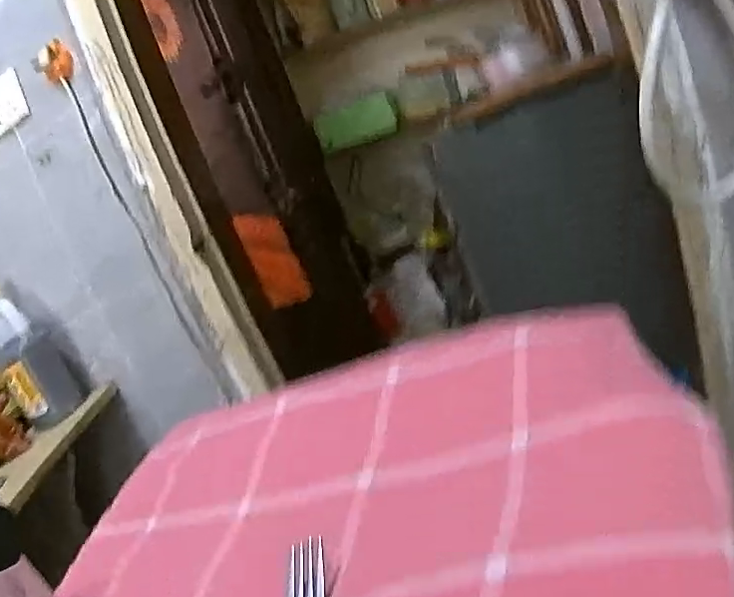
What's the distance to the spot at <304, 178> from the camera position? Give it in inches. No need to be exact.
It's 69 in away.
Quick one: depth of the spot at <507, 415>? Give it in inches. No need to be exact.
14 in.
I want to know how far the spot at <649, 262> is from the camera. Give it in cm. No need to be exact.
It's 117 cm away.
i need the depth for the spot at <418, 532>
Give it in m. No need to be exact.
About 0.31 m from the camera.
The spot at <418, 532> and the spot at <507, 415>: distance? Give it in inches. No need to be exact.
About 4 in.
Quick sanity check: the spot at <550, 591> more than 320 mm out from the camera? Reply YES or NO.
NO.
